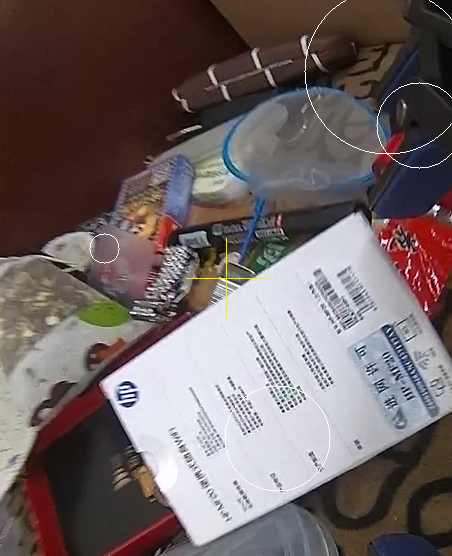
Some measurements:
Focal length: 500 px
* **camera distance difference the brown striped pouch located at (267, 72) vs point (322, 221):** 0.140 metres
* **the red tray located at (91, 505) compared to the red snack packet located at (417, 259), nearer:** The red snack packet
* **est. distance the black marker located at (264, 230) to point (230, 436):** 0.109 metres
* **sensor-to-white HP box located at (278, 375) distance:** 0.168 metres
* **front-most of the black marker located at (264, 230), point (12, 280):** The black marker located at (264, 230)
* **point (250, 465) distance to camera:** 0.168 metres
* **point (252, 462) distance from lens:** 0.167 metres
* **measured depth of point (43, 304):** 0.263 metres
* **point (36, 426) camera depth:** 0.228 metres
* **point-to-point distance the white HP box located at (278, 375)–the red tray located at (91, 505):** 0.150 metres
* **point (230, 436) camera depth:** 0.170 metres
